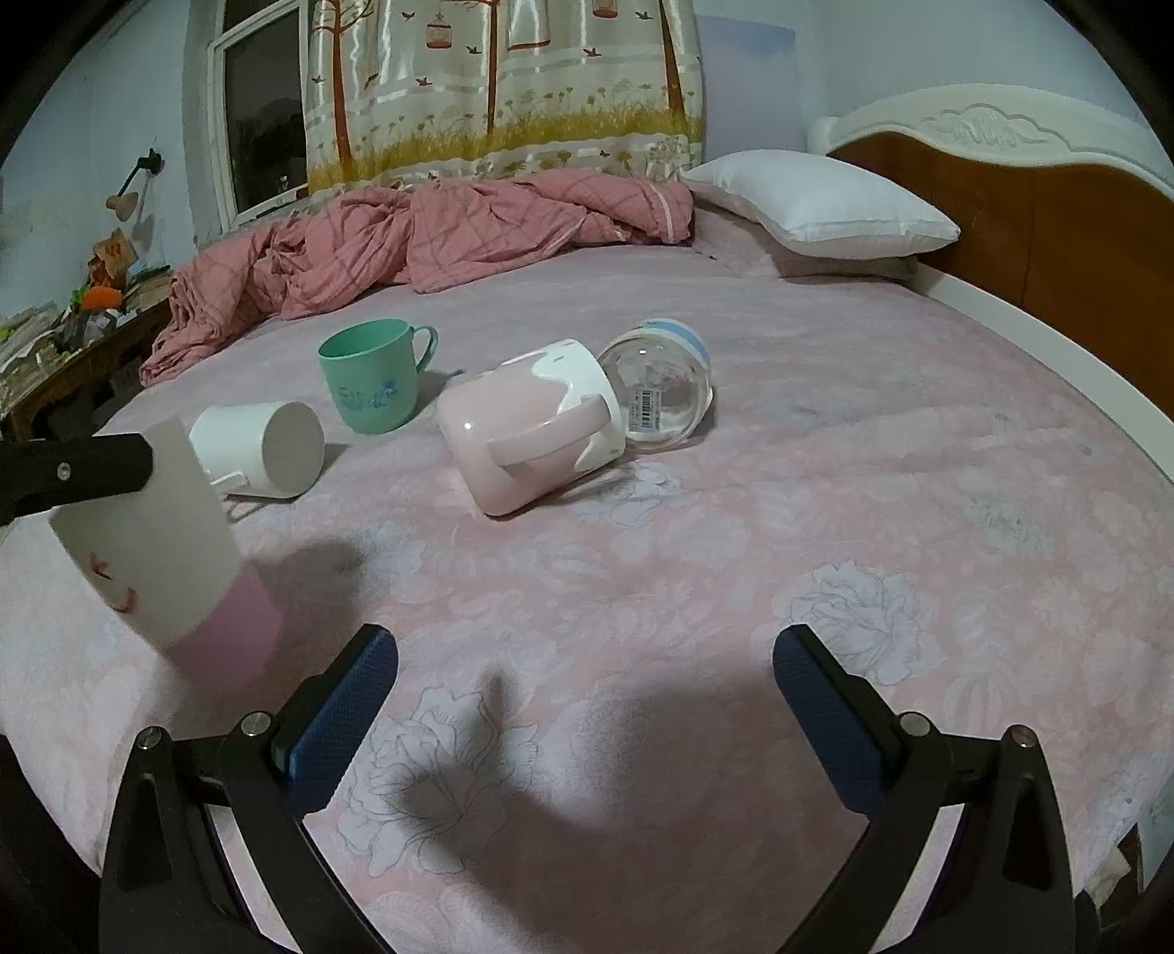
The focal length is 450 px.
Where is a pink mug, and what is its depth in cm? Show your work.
Location: (532, 425)
Opposite edges: (456, 461), (610, 386)
Apparent size = √((610 − 456)² + (461 − 386)²) = 171 px
Real size ≈ 9.2 cm
Distance from the camera = focal length × real size ÷ apparent size = 450 × 9.2 ÷ 171 = 24.2 cm
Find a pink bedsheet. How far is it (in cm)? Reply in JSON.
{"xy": [585, 763], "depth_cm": 13.7}
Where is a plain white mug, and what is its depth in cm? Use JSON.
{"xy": [250, 448], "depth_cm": 25.7}
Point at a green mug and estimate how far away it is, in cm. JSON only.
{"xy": [368, 362], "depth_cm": 33.8}
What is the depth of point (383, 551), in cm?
23.9
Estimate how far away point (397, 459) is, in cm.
32.7
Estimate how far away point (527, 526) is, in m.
0.24
